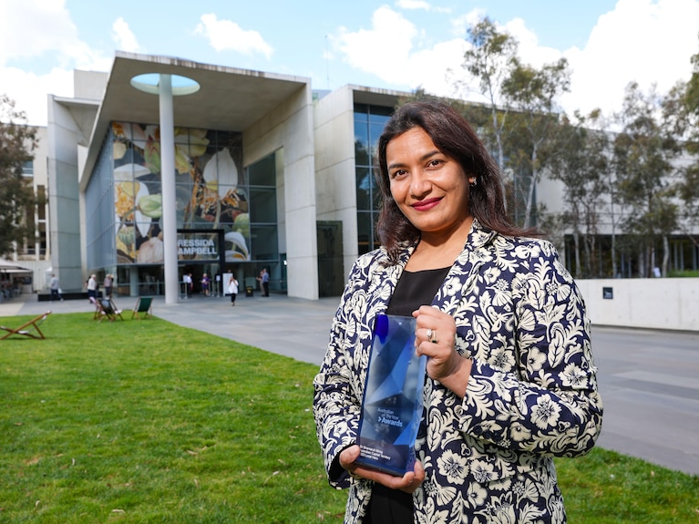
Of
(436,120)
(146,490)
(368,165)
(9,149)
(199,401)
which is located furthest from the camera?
(9,149)

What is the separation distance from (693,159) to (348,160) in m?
24.9

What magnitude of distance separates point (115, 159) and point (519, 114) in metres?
24.2

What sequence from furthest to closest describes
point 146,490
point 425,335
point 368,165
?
point 368,165 > point 146,490 > point 425,335

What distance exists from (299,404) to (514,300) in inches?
226

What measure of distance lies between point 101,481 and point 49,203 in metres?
50.4

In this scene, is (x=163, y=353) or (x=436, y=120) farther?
(x=163, y=353)

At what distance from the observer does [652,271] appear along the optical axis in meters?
38.6

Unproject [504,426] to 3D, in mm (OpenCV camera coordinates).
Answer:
(372, 393, 1339)

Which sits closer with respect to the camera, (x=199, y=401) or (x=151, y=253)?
(x=199, y=401)

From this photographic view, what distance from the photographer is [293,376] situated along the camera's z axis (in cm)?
858

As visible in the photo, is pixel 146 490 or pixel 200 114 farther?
pixel 200 114

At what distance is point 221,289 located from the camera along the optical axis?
1434 inches

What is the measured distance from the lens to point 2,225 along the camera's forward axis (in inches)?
1678

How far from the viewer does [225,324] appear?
17.7 m

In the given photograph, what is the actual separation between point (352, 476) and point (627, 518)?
2893 mm

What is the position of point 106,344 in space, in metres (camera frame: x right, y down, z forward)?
(-5.61, 1.91, 13.01)

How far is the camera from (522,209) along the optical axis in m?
30.9

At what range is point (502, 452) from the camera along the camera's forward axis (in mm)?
1438

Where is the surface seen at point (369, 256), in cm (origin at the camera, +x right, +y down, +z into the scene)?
(7, -2, 200)

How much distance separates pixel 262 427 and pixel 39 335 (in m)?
12.2

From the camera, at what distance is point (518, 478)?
1.45 meters

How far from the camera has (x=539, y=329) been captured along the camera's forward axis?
142 centimetres
